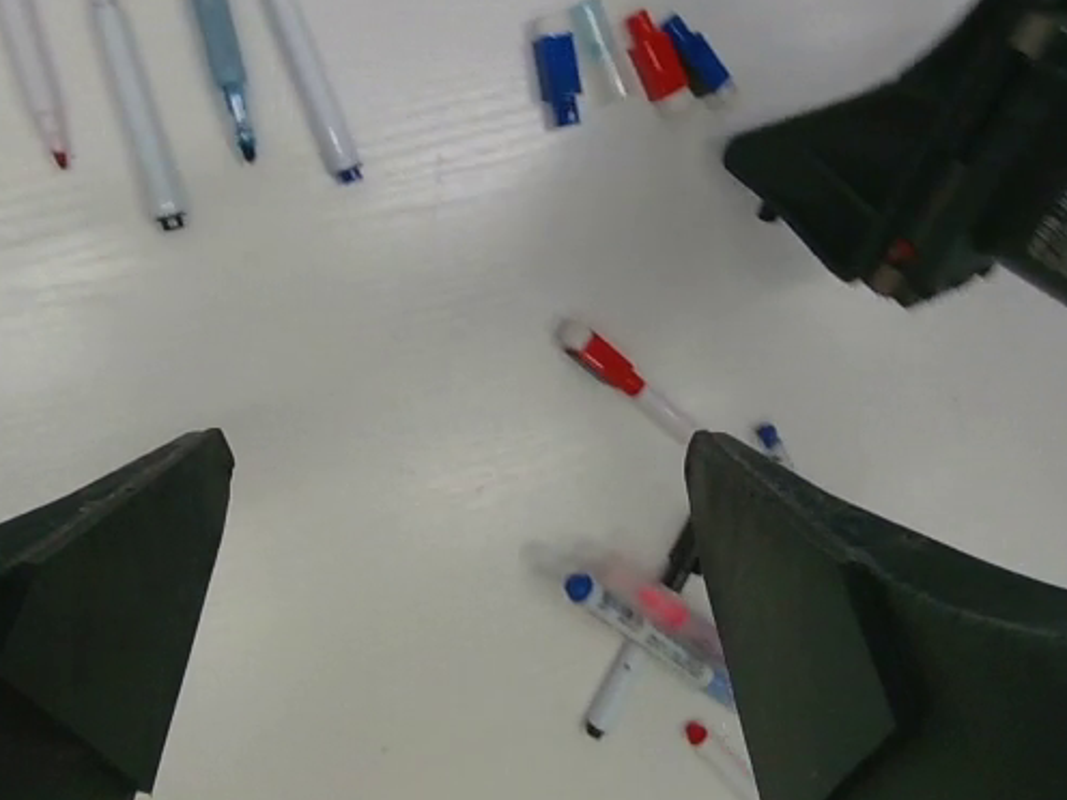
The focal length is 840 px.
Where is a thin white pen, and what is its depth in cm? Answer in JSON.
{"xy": [166, 201], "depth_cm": 27.4}
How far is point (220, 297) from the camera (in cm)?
28.7
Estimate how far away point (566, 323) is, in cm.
33.2
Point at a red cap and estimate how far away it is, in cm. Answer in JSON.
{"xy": [652, 52], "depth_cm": 32.1}
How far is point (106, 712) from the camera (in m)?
0.10
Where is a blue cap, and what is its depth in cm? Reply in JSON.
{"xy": [706, 72], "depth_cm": 32.7}
